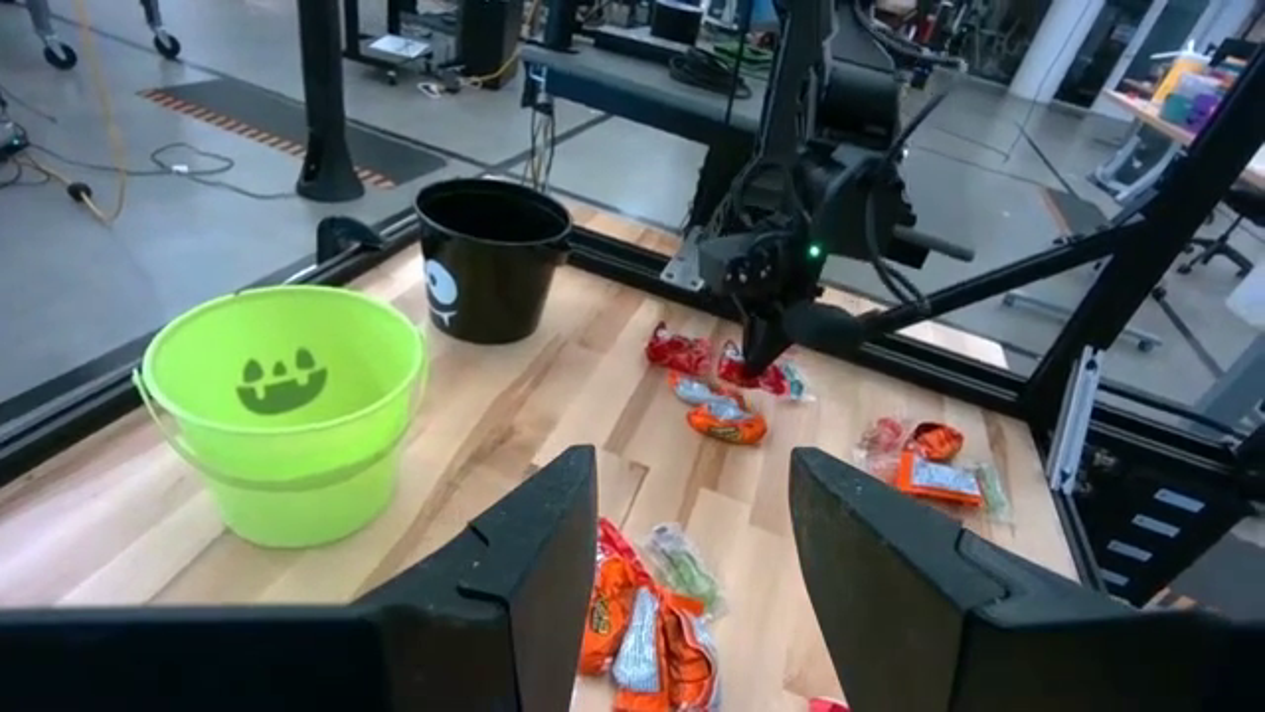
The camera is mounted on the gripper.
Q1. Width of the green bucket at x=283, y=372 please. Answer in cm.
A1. About 14.5 centimetres across.

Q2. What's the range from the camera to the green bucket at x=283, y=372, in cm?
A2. Close to 45.0 centimetres.

